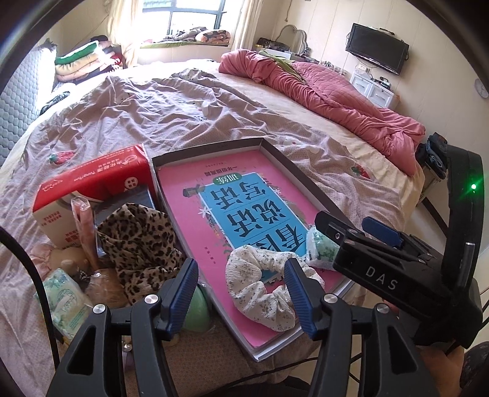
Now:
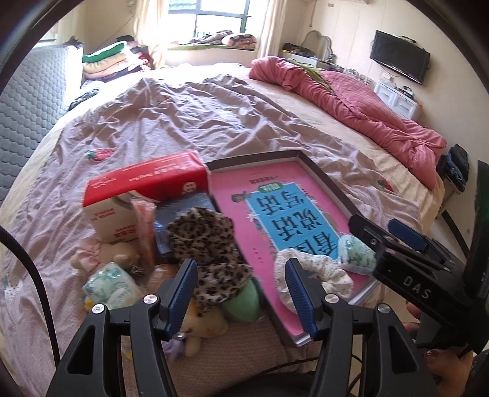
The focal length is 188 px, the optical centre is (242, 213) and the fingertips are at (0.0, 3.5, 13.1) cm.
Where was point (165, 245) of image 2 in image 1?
[101, 247]
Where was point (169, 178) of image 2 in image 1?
[110, 174]
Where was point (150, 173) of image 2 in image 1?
[93, 171]
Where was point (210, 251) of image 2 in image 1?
[145, 253]
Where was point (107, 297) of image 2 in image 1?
[54, 306]
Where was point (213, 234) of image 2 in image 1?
[145, 233]
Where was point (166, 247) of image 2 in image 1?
[102, 250]
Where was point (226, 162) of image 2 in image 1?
[178, 154]
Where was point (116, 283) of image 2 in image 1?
[62, 290]
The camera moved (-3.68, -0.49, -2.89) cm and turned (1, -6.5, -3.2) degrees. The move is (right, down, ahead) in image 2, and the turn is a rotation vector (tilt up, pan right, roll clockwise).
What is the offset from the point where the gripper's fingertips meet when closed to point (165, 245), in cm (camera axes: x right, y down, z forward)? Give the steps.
Same point in image 1: (101, 247)
Lens distortion: too large to triangulate
Depth by eye ≈ 18.2 cm
Right of the camera ≈ -8.0 cm
Down from the camera ≈ 3.3 cm
Offset = (right, down, depth) - fingertips = (-8.0, 3.3, 18.2) - (0.0, 3.5, 13.1) = (-8.0, -0.2, 5.1) cm
Between the fingers? no
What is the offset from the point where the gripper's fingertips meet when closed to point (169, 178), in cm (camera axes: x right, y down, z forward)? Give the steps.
Same point in image 1: (110, 174)
Lens distortion: too large to triangulate
Depth by eye ≈ 21.5 cm
Right of the camera ≈ -9.0 cm
Down from the camera ≈ -4.3 cm
Offset = (right, down, depth) - fingertips = (-9.0, -4.3, 21.5) - (0.0, 3.5, 13.1) = (-9.0, -7.8, 8.4) cm
Between the fingers? no
